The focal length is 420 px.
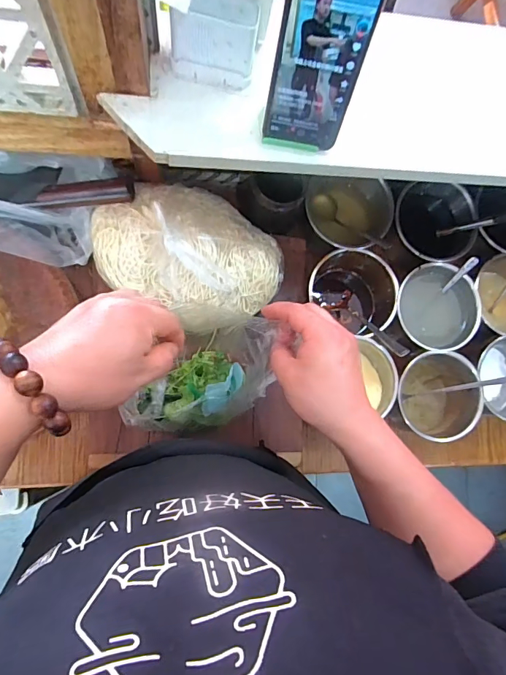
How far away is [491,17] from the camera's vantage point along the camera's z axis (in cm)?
158.2

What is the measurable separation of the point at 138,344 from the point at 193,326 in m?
0.228

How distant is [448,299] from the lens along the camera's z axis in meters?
0.672

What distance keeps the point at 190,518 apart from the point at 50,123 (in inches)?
18.76

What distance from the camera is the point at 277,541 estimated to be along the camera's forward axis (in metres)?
0.228

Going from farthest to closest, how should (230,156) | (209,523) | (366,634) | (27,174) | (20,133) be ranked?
(27,174) → (20,133) → (230,156) → (209,523) → (366,634)

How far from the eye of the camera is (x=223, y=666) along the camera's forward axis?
0.533 ft

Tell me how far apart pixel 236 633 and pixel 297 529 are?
77 millimetres

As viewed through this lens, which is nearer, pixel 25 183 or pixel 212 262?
pixel 212 262

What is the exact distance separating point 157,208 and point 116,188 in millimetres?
73

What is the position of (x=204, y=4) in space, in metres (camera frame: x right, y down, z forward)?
(-0.043, -0.283, 0.421)

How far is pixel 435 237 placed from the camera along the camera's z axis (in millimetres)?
703

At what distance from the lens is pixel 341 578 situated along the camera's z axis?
0.204 m

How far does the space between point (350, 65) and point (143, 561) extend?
43.2cm

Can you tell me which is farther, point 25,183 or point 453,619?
point 25,183

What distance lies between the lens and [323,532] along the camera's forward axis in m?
0.243

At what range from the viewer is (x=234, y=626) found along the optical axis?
0.180 metres

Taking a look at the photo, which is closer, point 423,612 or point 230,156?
point 423,612

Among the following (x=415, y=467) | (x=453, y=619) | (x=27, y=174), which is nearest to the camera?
(x=453, y=619)

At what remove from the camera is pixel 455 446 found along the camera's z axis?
67.3 cm

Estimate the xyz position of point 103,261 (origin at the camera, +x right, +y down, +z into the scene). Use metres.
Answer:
(-0.193, -0.086, 0.560)

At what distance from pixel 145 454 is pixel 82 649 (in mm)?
226

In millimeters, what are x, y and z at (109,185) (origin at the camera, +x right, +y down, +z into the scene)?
(-181, -179, 566)
